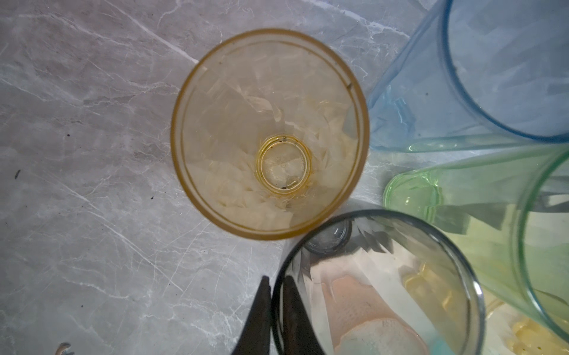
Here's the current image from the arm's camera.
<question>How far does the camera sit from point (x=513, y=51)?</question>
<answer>about 21.0 centimetres</answer>
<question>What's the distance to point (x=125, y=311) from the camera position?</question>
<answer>about 23.4 centimetres</answer>
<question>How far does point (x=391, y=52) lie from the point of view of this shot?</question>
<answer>about 21.8 centimetres</answer>
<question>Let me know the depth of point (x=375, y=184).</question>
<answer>about 21.7 centimetres</answer>
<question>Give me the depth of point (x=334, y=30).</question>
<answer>about 22.2 centimetres</answer>
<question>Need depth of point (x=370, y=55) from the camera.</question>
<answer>about 21.9 centimetres</answer>
